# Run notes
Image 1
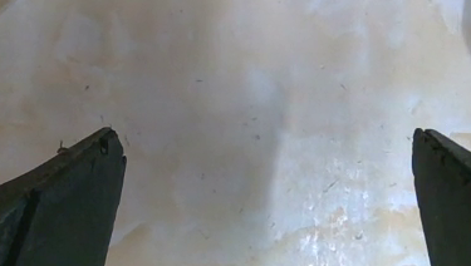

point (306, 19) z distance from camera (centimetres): 19.8
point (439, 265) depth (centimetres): 12.7
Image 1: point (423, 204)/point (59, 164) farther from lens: point (423, 204)
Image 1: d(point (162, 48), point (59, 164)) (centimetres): 7.9
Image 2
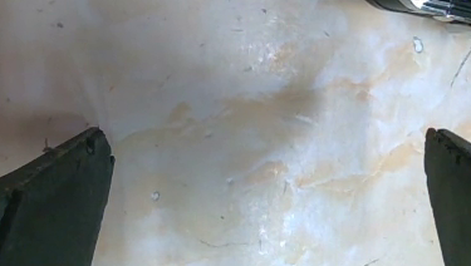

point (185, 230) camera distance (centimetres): 17.3
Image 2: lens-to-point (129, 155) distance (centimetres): 16.2
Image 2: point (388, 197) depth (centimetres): 19.5
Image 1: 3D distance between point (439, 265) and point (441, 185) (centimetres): 1.9
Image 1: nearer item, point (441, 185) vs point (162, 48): point (441, 185)
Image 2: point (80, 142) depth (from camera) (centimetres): 13.6
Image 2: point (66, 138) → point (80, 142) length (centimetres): 2.2
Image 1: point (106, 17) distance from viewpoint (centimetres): 18.3
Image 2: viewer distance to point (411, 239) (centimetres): 20.3
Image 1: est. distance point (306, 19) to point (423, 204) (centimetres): 8.7
